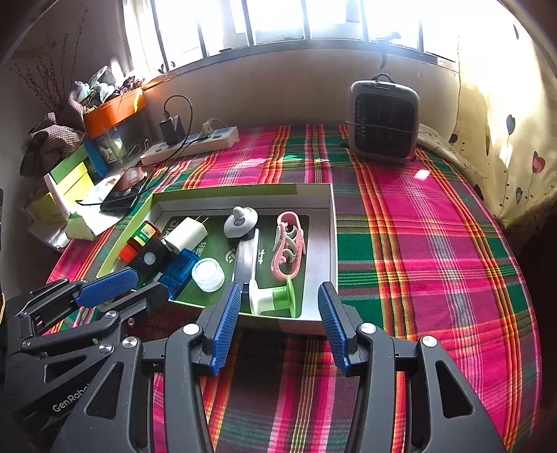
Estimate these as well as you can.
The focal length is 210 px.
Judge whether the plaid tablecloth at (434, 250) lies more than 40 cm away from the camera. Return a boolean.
false
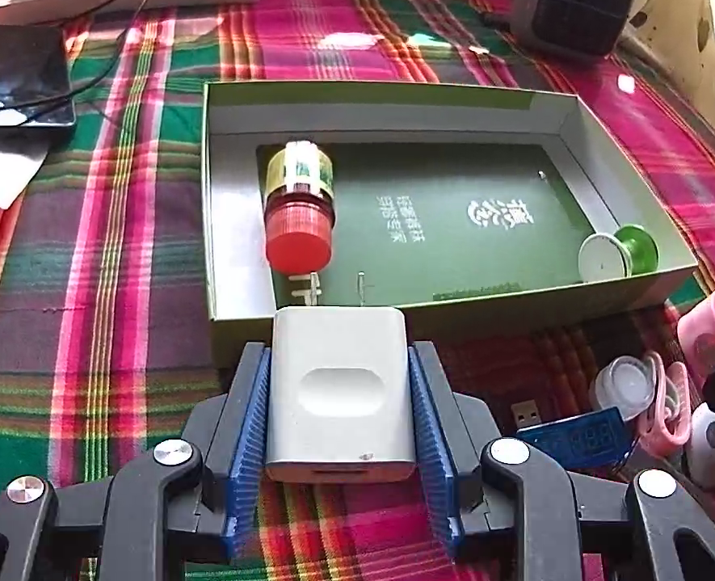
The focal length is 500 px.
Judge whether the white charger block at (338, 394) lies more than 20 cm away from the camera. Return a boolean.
false
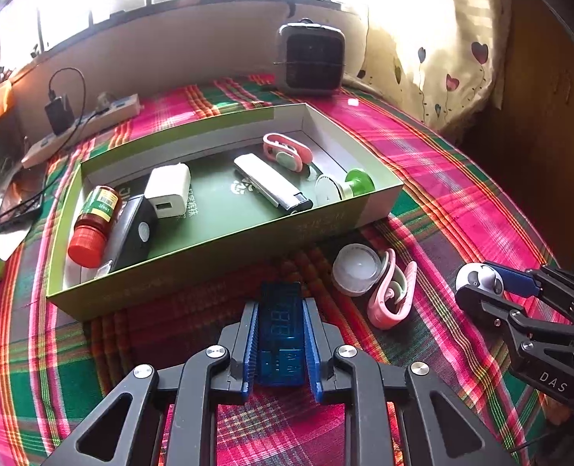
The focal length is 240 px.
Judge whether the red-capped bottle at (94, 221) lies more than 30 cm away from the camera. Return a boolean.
false
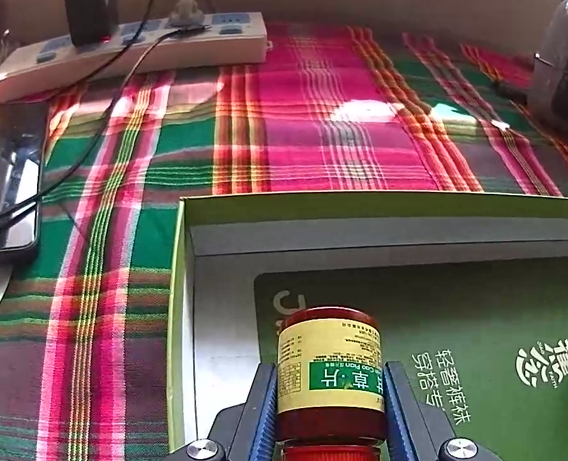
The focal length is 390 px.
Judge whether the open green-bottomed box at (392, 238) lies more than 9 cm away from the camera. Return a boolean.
true
